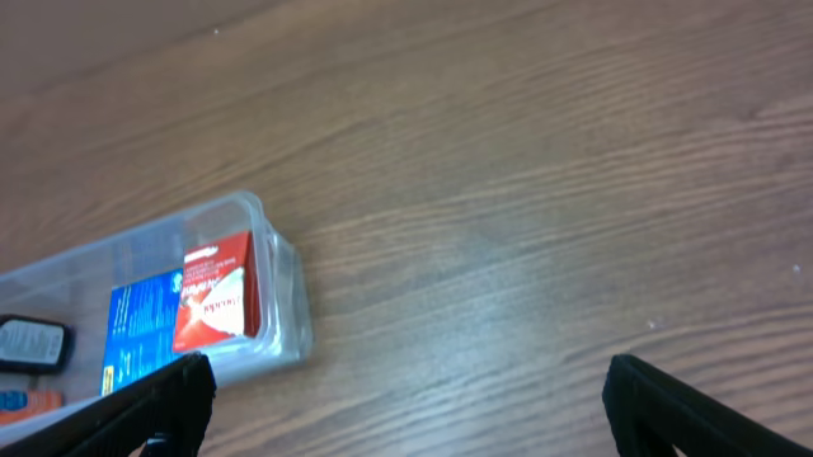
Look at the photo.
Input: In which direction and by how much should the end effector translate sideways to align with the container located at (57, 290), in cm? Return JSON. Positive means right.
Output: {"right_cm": -32.3}
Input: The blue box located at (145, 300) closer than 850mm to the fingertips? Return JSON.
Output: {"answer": true}
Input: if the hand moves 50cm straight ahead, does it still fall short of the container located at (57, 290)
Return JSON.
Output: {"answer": false}
